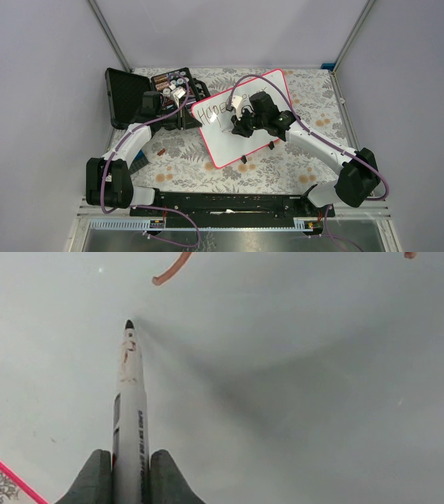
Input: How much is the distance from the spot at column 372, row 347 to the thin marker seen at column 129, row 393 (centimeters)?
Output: Around 7.2 centimeters
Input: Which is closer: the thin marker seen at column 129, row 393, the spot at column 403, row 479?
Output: The thin marker seen at column 129, row 393
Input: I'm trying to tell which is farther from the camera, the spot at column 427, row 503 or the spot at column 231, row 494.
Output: The spot at column 231, row 494
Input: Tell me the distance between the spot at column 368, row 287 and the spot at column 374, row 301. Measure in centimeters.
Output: Around 0.4 centimeters
